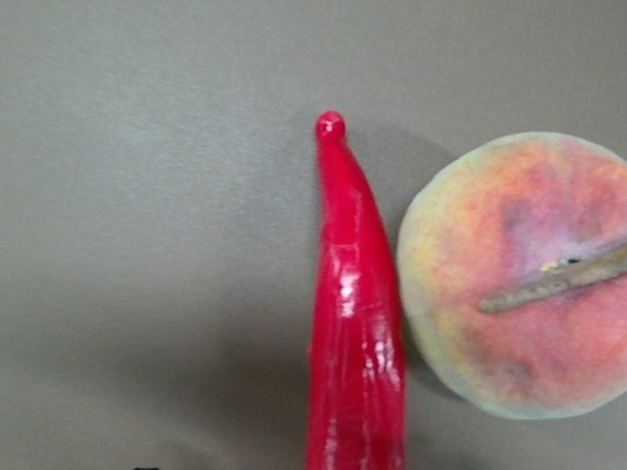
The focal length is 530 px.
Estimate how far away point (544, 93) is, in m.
0.191
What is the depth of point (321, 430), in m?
0.151
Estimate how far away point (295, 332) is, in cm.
18.4
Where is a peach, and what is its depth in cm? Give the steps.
Location: (531, 203)
Edges: (493, 142), (579, 412)
Span in pixels = √((579 − 493)² + (412 − 142)²) = 283 px
Actual span ≈ 7.4 cm
Distance from the camera = focal length × actual span / span in pixels = 530 × 7.4 / 283 = 13.9 cm
